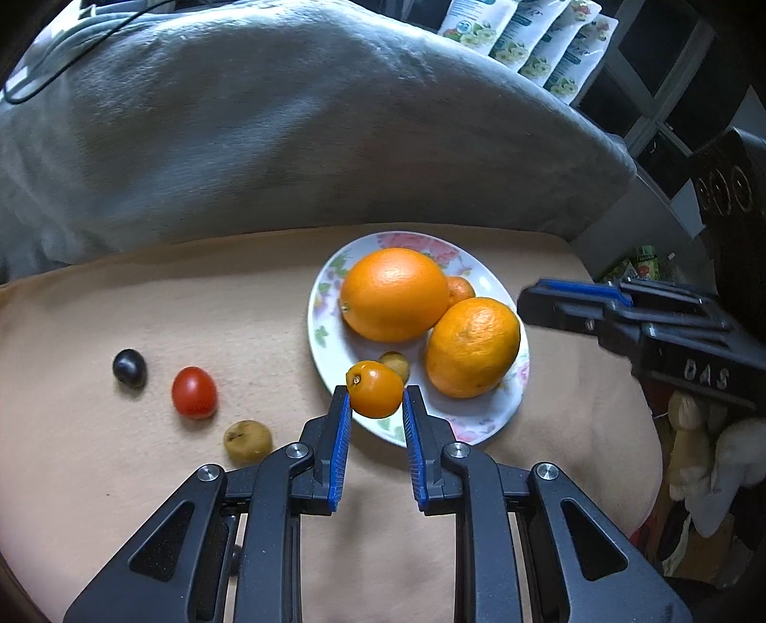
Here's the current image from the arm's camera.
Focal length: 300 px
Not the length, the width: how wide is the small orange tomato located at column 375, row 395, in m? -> 0.023 metres
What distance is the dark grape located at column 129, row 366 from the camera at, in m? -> 0.142 metres
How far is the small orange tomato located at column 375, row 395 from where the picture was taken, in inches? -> 4.5 inches
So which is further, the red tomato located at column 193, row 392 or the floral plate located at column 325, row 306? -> the floral plate
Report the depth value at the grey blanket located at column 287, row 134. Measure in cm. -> 14.8 centimetres
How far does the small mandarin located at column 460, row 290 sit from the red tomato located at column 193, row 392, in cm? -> 20.4 centimetres
